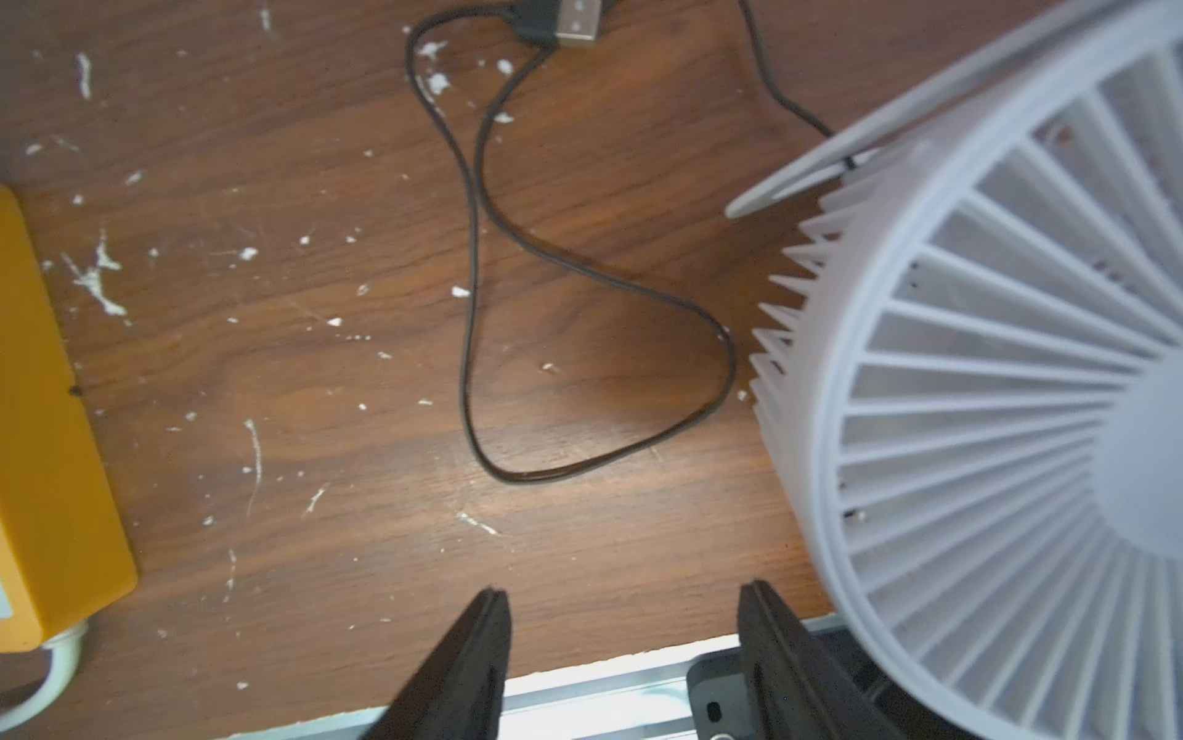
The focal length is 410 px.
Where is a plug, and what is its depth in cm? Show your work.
Pixel: (548, 29)
Edge pixels: (512, 23), (599, 23)
Size in the image = 599 - 512 = 87 px
Actual size ~ 2.9 cm
Distance = focal length * actual size / size in the image = 410 * 2.9 / 87 = 13.7 cm
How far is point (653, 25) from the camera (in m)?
0.14
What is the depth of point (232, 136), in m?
0.15
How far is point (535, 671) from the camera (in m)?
0.19
